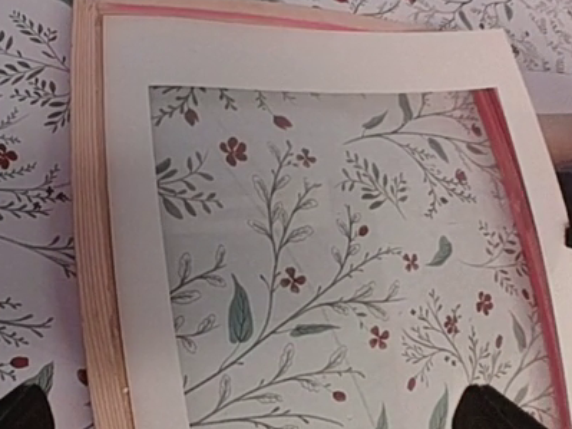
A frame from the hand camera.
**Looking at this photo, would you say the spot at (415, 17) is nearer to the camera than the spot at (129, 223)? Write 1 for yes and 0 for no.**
0

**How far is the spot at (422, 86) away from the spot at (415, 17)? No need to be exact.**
About 8 centimetres.

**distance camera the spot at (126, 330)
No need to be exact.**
About 22 centimetres.

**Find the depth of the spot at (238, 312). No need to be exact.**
About 25 centimetres.

